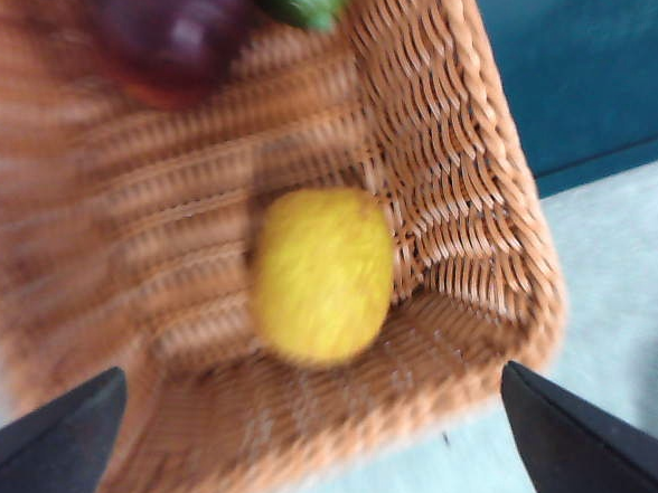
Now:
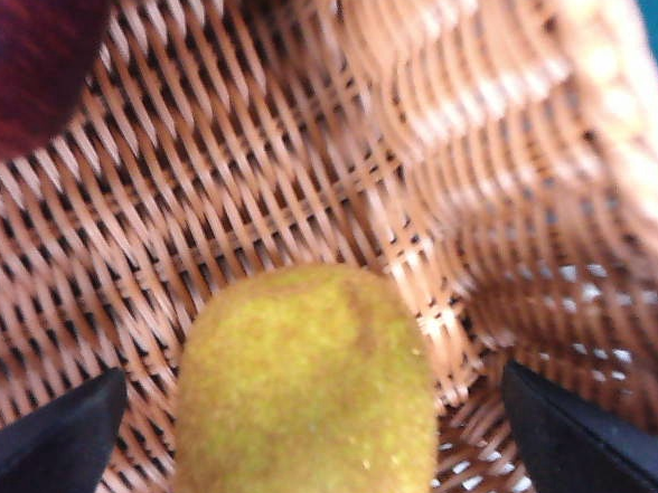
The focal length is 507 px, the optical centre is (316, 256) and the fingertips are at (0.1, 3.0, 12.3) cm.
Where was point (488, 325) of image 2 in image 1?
[428, 251]
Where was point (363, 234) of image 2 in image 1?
[359, 187]
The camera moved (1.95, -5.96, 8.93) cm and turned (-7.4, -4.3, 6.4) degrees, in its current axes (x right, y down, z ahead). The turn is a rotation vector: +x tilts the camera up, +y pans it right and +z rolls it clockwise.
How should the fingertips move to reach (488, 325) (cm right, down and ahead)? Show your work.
In image 1: (428, 251)
Lens distortion: small
With the camera's turn undone = (428, 251) rotated by (7.4, 4.3, -6.4) degrees = (465, 169)
Disparity in y = 169 − 325 = -156 px
Pixels from centre = 169 − 256 = -87 px
Depth = (focal length × move down − pixels from centre × move ahead) ÷ disparity = (507 × (-5.96) − (-87) × 8.93) ÷ (-156) = (-3021.72 − (-776.91)) ÷ (-156) = -2244.81 ÷ (-156) = 14.4 cm
Right of the camera = (x − centre x) × depth ÷ focal length = (488 − 316) × 14.4 ÷ 507 = 4.9 cm
Down from the camera = (y − centre y) × depth ÷ focal length = (325 − 256) × 14.4 ÷ 507 = 2.0 cm
Offset = (right, down, depth) − fingertips = (4.9, 2.0, 14.4) − (0.1, 3.0, 12.3) = (4.8, -1.0, 2.1) cm
If I closed now, would that point be between the fingertips? no
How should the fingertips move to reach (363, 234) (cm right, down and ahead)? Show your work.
In image 1: (359, 187)
Lens distortion: small
With the camera's turn undone = (359, 187) rotated by (7.4, 4.3, -6.4) degrees = (387, 111)
Disparity in y = 111 − 234 = -123 px
Pixels from centre = 111 − 256 = -145 px
Depth = (focal length × move down − pixels from centre × move ahead) ÷ disparity = (507 × (-5.96) − (-145) × 8.93) ÷ (-123) = (-3021.72 − (-1294.85)) ÷ (-123) = -1726.87 ÷ (-123) = 14.0 cm
Right of the camera = (x − centre x) × depth ÷ focal length = (363 − 316) × 14.0 ÷ 507 = 1.3 cm
Down from the camera = (y − centre y) × depth ÷ focal length = (234 − 256) × 14.0 ÷ 507 = -0.6 cm
Offset = (right, down, depth) − fingertips = (1.3, -0.6, 14.0) − (0.1, 3.0, 12.3) = (1.2, -3.6, 1.7) cm
If I closed now, would that point be between the fingertips? no
